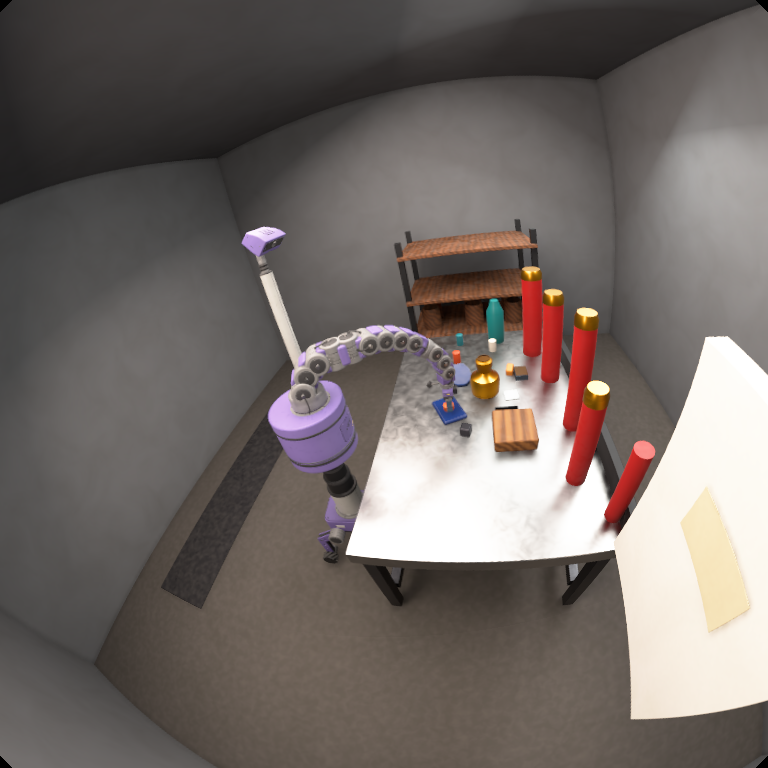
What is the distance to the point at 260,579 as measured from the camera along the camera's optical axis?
5.869 feet

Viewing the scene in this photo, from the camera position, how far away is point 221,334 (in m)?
3.248

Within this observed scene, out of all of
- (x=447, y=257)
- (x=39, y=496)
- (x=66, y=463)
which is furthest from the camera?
(x=447, y=257)

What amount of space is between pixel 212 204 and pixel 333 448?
133.73 inches

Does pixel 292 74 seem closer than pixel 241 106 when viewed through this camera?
Yes

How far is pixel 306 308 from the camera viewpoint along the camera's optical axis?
3.973m

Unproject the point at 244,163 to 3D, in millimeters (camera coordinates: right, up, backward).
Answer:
(-1651, 2609, -2939)

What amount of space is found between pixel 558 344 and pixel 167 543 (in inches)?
128.47

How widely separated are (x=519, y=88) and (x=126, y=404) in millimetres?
4605

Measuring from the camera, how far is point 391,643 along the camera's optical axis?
4.381ft

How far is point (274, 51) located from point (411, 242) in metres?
2.190

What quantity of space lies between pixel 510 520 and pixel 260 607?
1.655 m

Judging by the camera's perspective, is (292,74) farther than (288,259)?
No

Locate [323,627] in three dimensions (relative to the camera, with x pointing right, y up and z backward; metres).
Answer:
(-0.349, -1.406, -1.467)

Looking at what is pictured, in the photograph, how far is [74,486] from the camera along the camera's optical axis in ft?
4.846

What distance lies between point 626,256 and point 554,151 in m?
1.302

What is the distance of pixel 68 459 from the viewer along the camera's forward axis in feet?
4.818

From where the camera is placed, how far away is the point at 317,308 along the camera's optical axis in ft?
12.942

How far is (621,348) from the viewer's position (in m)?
2.977

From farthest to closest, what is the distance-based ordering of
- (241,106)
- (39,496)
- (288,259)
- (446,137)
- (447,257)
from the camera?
(288,259), (447,257), (446,137), (241,106), (39,496)

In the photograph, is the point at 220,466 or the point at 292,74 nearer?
the point at 292,74

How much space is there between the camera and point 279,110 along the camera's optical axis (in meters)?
2.131

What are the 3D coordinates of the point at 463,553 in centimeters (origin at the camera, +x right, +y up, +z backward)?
(27.8, -59.3, -99.8)
